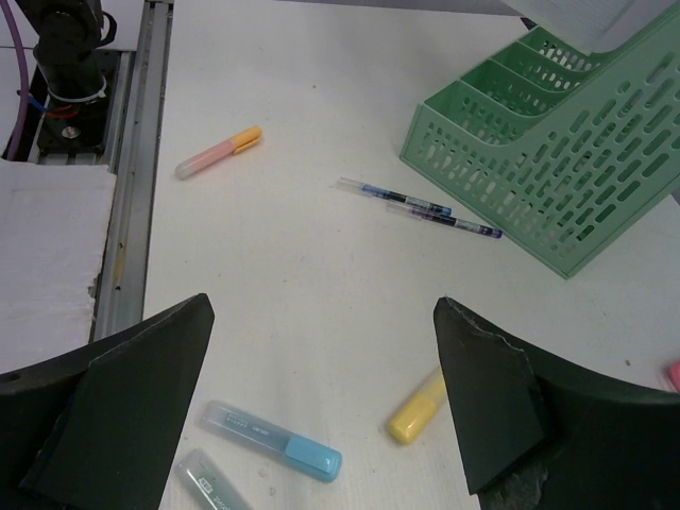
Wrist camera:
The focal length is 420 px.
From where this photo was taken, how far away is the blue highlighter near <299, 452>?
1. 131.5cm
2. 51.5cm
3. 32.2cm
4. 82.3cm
3
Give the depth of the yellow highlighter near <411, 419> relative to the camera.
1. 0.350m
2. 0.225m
1
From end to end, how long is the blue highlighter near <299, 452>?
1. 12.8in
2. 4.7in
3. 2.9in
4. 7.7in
2
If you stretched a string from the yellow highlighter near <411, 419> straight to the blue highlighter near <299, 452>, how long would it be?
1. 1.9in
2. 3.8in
2
